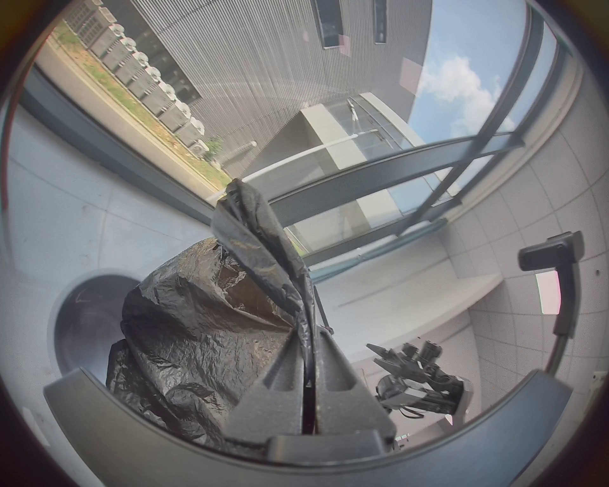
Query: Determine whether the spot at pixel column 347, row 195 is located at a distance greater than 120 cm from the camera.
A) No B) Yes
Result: A
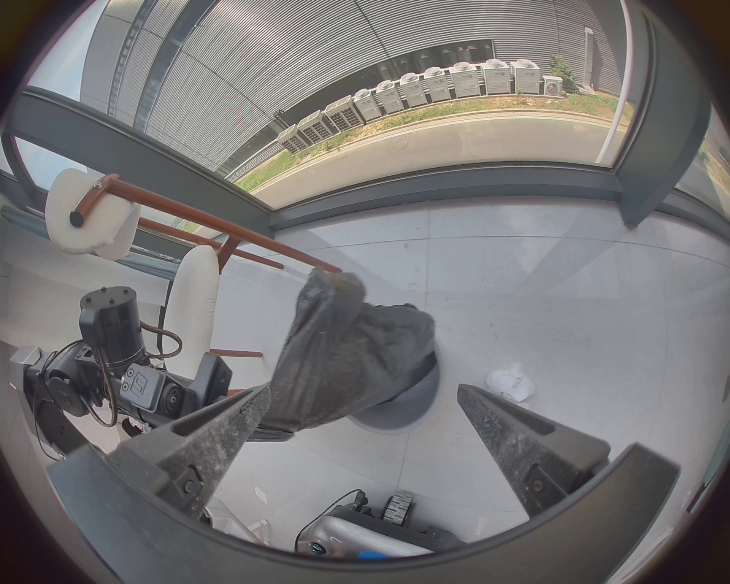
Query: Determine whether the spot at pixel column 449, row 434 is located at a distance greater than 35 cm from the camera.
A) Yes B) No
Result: A
